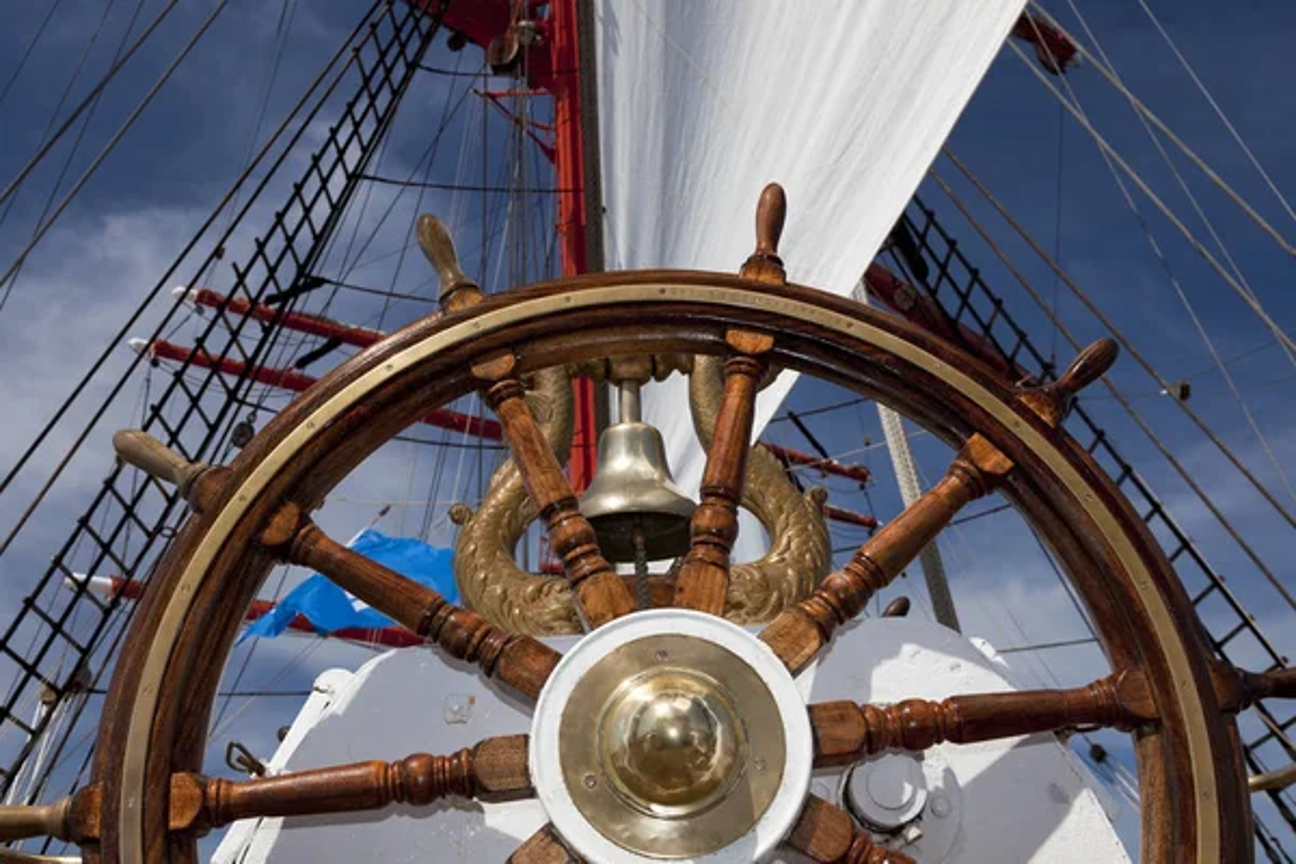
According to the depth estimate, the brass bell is 12.0 feet from the camera.
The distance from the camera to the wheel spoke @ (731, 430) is 10.0 feet.
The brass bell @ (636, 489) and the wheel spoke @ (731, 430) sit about 2.1 feet from each other.
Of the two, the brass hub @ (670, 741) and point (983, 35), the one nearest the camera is the brass hub @ (670, 741).
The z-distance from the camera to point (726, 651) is 9.1 feet.
